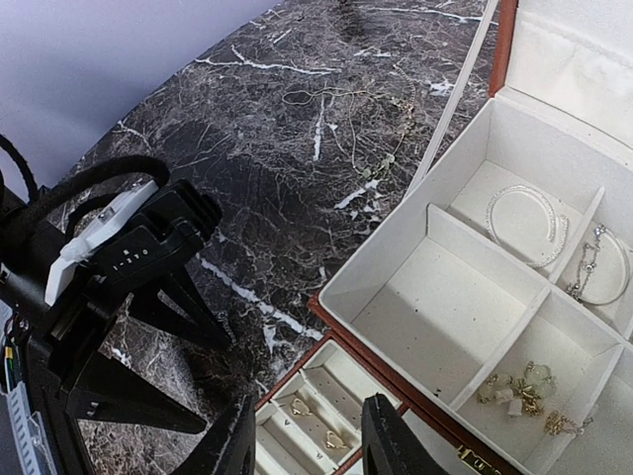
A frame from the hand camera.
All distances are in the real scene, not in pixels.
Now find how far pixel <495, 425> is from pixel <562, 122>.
I get 17.8 centimetres.
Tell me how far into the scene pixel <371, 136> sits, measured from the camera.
I'd estimate 27.5 centimetres.
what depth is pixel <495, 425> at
Depth: 14.7 centimetres.
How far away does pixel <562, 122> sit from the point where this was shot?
Somewhere near 15.5 centimetres.
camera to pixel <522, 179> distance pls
The depth is 20.7 centimetres.
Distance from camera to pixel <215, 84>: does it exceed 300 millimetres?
Yes
